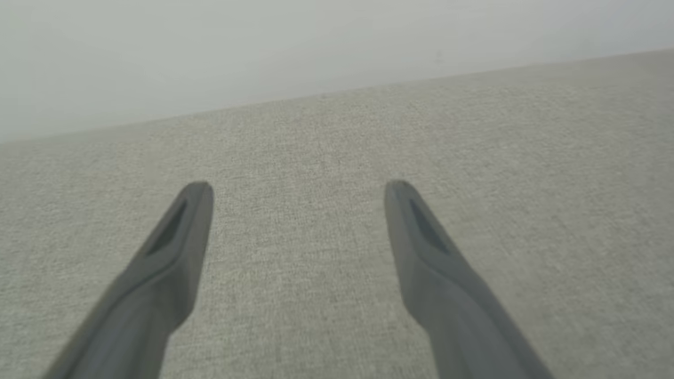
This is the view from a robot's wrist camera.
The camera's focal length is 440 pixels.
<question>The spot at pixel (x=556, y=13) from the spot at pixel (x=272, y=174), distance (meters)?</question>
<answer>0.468 meters</answer>
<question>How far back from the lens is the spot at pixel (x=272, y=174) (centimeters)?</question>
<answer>I'd estimate 25.1 centimeters.</answer>
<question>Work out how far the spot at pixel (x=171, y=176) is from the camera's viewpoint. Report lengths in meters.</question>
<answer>I'd estimate 0.261 meters.</answer>
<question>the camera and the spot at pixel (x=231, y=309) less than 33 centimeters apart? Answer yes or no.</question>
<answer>yes</answer>
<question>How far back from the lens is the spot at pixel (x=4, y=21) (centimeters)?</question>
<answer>About 43.5 centimeters from the camera.</answer>
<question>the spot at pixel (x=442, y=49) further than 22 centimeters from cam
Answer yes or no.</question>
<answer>yes</answer>
